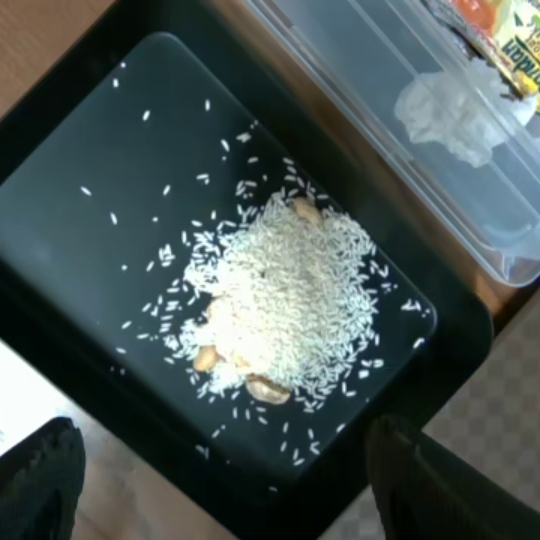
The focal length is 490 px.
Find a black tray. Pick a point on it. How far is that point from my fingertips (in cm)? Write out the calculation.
Where the fingertips would meet: pixel (216, 443), depth ~ 9.5 cm
Black tray: pixel (18, 245), depth ~ 27.2 cm
Ahead = object depth - fingertip depth = 27.2 - 9.5 = 17.7 cm
Right of the fingertips ~ -11.2 cm
Down from the fingertips ~ -4.8 cm
Distance = sqrt(ahead**2 + right**2 + down**2) = sqrt(17.7**2 + (-11.2)**2 + (-4.8)**2) = 21.5 cm
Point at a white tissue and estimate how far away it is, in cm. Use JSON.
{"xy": [446, 119], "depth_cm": 23.9}
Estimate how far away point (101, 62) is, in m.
0.262
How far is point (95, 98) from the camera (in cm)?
26.9
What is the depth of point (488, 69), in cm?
27.0
